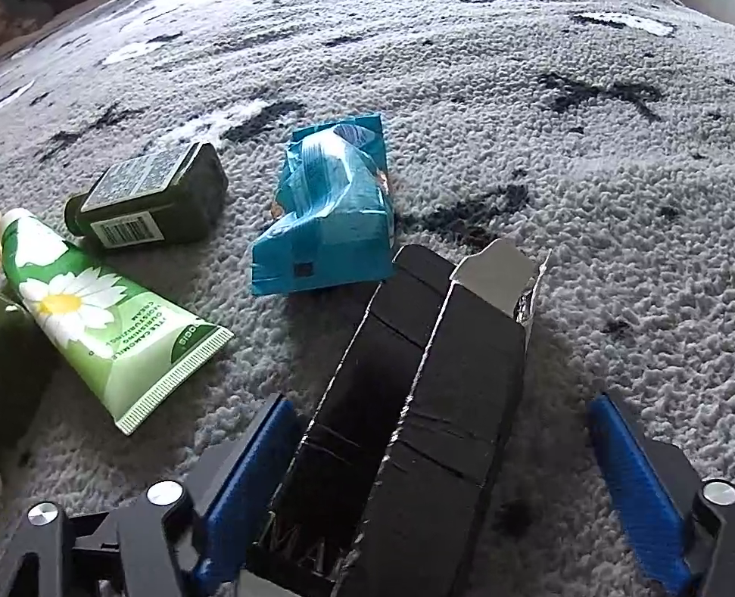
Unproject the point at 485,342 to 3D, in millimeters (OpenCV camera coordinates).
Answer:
(24, 9, 93)

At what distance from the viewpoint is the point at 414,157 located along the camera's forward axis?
0.192 metres

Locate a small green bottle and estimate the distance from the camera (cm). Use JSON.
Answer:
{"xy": [148, 196], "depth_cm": 16.4}

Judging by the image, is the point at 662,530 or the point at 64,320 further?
the point at 64,320

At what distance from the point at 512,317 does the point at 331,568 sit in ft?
0.220

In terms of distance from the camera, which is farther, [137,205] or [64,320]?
[137,205]

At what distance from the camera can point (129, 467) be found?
0.115 m

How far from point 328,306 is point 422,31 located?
25.8 centimetres

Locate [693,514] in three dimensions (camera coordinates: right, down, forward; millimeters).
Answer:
(53, 38, 59)

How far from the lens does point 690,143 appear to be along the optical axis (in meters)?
0.184

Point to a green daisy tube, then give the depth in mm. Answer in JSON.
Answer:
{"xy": [107, 324], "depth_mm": 134}

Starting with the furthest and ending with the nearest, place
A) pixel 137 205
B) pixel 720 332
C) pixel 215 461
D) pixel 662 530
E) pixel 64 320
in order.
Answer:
pixel 137 205
pixel 64 320
pixel 720 332
pixel 215 461
pixel 662 530

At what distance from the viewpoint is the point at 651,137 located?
0.627 feet

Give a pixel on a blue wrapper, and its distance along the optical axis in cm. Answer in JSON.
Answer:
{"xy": [327, 212], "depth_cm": 13.2}

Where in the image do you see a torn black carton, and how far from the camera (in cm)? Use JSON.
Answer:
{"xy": [416, 434], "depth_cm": 7.9}

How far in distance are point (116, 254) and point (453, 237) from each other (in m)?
0.142

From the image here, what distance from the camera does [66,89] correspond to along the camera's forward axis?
381 millimetres

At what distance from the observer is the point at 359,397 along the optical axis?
0.348ft

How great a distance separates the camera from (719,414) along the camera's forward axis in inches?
3.77

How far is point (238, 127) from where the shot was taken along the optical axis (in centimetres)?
23.5

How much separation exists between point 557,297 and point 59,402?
0.555 feet
